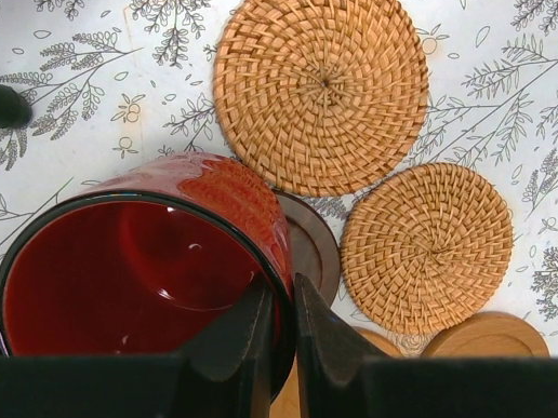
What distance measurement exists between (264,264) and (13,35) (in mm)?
165

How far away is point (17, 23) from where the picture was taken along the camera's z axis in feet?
0.630

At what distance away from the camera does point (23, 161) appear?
20.2 centimetres

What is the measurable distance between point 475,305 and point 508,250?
0.121 ft

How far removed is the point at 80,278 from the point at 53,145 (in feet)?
0.290

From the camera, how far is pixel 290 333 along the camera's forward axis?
4.75 inches

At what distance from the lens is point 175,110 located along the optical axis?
8.14 inches

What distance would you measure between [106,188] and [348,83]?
136 mm

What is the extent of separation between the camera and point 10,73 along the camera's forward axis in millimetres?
195

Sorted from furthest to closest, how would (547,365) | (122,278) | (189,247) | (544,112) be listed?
(544,112) > (189,247) > (122,278) > (547,365)

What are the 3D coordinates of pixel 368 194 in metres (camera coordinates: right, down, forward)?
(0.047, -0.007, 0.224)

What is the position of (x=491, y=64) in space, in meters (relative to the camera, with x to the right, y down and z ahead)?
(0.111, -0.076, 0.222)

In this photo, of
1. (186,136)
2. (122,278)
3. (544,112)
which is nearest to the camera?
(122,278)

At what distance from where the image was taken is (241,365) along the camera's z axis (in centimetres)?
6.8

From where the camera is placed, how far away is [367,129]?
21.5 centimetres

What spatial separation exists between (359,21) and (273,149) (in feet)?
0.240

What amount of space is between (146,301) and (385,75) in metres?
0.153

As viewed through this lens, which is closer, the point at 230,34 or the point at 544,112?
the point at 230,34

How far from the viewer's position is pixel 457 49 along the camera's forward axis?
218 millimetres

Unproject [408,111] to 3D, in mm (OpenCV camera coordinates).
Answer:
(66, -49, 216)

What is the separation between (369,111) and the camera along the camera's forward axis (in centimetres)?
21.3

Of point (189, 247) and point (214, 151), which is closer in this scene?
point (189, 247)

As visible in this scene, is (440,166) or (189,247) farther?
(440,166)
